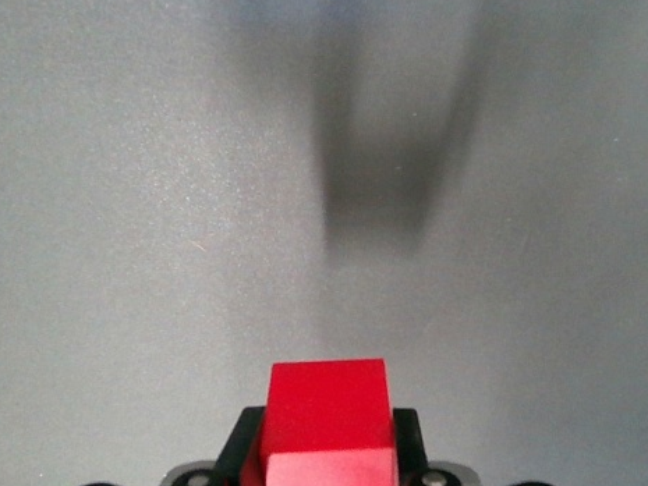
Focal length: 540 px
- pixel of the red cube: <328, 444>
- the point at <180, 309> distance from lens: 9.0 inches
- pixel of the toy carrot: can't see any toy carrot
